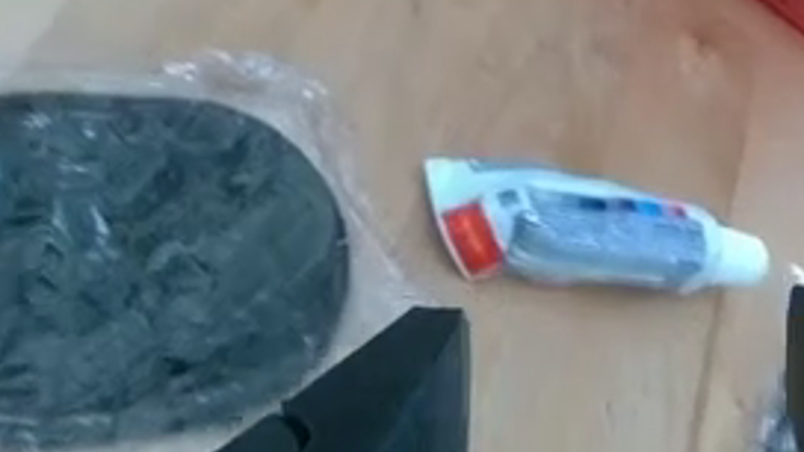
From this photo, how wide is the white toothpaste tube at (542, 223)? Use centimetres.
Around 2.6 centimetres across.
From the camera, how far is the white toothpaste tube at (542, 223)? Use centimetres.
Roughly 24.2 centimetres from the viewpoint.
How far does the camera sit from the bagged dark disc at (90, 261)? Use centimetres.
Somewhere near 18.9 centimetres.
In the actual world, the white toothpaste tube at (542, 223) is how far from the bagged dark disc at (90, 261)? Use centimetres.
They're about 10.5 centimetres apart.
